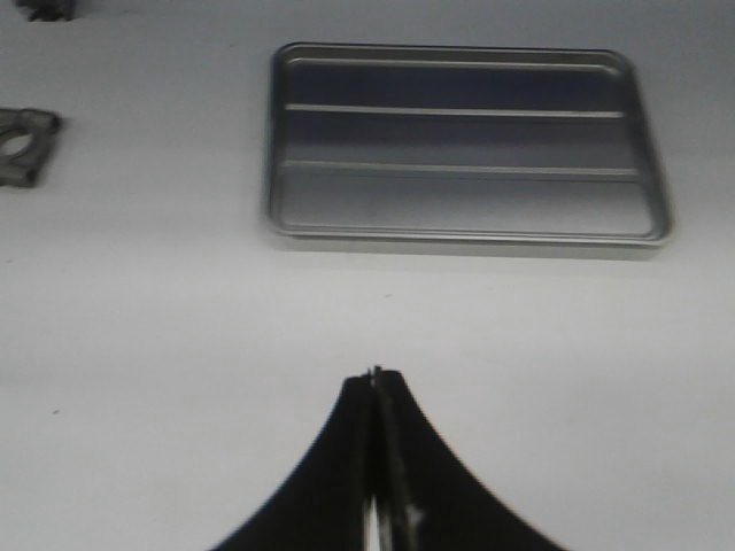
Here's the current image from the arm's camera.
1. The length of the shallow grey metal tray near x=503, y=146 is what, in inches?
about 9.2 inches
